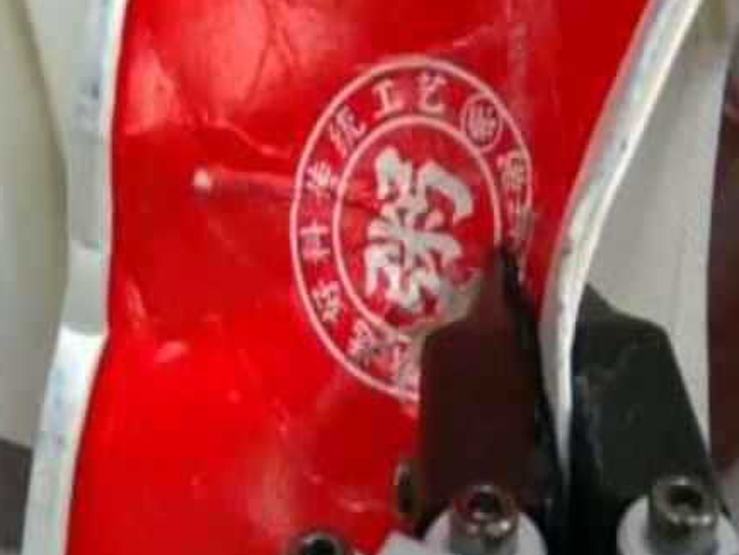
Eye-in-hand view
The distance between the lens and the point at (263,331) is 14.1 cm.
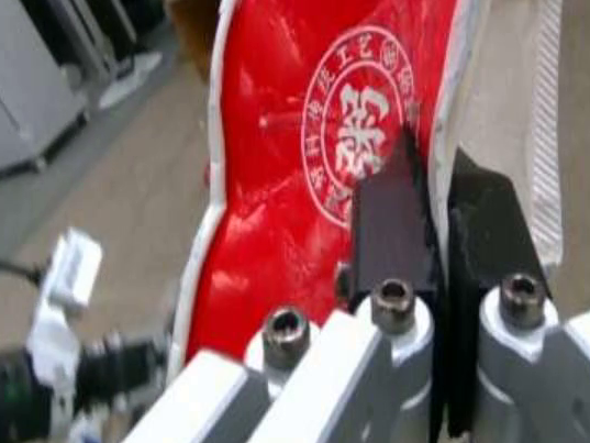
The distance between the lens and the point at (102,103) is 273.8 cm.
